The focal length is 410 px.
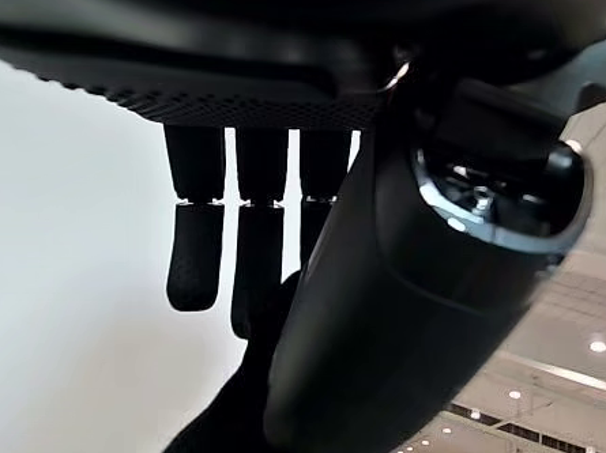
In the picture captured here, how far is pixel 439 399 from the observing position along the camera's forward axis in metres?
0.085

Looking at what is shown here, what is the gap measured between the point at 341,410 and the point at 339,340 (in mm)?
20

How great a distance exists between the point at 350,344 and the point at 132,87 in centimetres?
6.2

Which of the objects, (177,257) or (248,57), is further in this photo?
(177,257)

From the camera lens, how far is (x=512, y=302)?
6.6cm

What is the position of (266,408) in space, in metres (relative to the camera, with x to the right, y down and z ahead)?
(-0.010, 0.049, 0.114)

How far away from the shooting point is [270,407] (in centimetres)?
11.2

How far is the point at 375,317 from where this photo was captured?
7.6 centimetres

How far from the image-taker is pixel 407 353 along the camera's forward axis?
0.077m

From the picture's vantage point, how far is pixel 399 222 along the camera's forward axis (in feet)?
0.210

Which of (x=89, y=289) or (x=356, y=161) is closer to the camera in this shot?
(x=356, y=161)

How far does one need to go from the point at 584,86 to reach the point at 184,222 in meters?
0.130

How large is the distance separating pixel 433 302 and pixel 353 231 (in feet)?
0.058

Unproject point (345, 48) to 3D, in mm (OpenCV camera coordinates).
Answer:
(6, -25, 57)

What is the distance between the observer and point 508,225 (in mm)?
60

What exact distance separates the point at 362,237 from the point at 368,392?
36 millimetres

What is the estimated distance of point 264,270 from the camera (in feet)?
0.517

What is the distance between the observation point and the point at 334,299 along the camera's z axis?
8.1cm

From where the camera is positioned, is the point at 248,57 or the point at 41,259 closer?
the point at 248,57

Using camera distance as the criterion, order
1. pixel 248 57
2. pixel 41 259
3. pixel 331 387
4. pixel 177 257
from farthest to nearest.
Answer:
pixel 41 259, pixel 177 257, pixel 331 387, pixel 248 57

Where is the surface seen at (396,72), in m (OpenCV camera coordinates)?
(0.014, -0.023, 0.061)

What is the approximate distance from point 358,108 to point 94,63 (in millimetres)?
49

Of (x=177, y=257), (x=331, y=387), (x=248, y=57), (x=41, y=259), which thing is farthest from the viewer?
(x=41, y=259)
